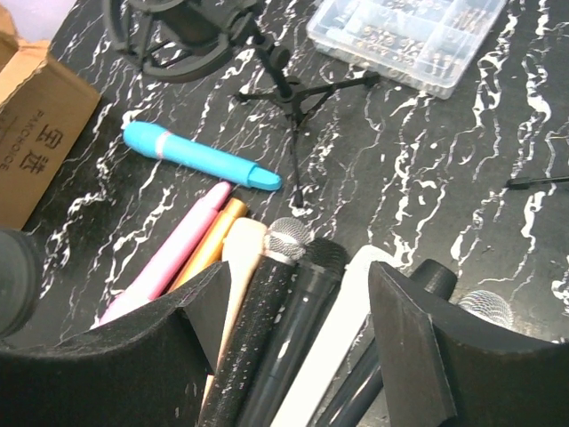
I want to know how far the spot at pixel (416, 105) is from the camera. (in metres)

0.461 metres

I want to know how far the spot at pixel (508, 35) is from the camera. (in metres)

0.451 metres

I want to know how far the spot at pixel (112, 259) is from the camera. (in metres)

0.530 metres

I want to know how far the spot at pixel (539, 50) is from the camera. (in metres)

0.434 metres

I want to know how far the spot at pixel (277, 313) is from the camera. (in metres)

0.411 metres

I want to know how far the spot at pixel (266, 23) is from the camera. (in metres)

0.571 metres

